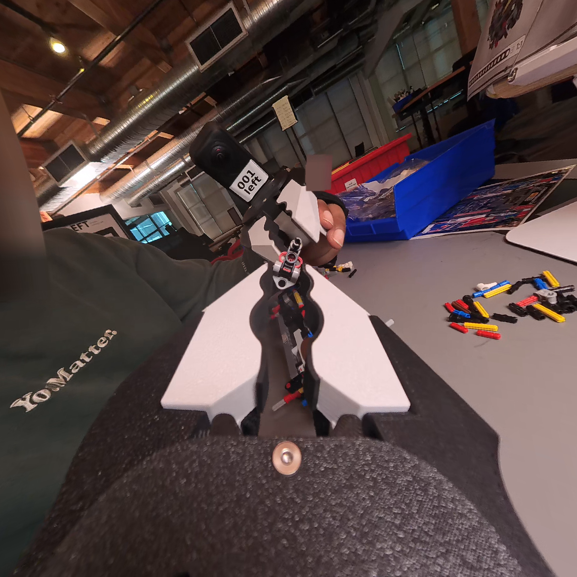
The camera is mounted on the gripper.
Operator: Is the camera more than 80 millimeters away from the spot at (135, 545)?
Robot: No
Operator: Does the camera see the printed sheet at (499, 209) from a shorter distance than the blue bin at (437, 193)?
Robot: Yes
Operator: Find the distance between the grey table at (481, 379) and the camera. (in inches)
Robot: 6.9
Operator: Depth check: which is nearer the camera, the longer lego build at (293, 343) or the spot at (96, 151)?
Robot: longer lego build at (293, 343)
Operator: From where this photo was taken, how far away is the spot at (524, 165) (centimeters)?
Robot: 47.1
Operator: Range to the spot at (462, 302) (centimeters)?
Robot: 24.2
